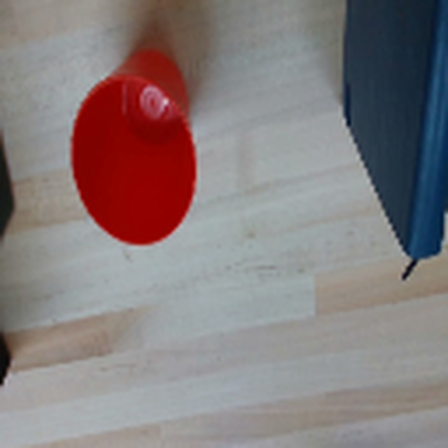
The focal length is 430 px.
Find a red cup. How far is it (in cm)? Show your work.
Location: (134, 159)
Endpoints: (75, 147), (194, 147)
Size in pixels = 194 - 75 = 119 px
True size ≈ 8.1 cm
Depth = focal length * true size / size in pixels = 430 * 8.1 / 119 = 29.3 cm
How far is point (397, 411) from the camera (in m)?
0.452
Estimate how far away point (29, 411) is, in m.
0.447
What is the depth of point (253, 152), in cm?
34.9
